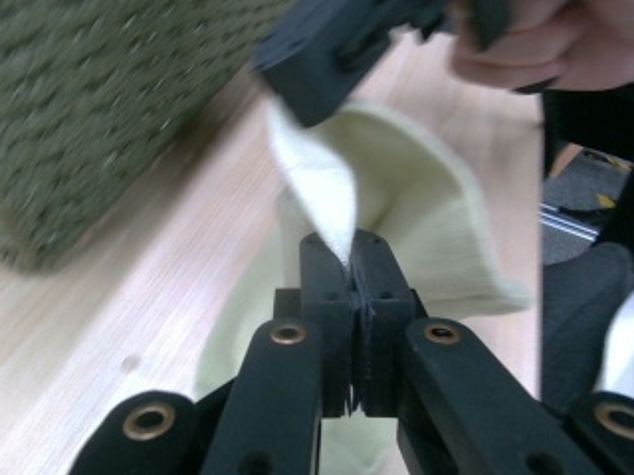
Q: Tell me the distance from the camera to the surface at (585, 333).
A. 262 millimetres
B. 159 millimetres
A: A
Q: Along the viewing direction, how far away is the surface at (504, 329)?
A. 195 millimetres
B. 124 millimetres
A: A
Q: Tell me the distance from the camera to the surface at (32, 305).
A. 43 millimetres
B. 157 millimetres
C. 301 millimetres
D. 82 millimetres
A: B
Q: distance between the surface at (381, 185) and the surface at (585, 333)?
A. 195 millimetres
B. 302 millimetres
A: A
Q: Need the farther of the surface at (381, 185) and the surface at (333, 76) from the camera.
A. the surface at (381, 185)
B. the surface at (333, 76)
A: A
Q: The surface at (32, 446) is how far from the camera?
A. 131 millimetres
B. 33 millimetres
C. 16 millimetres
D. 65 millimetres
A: A
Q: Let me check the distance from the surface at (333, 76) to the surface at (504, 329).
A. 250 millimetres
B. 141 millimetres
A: B
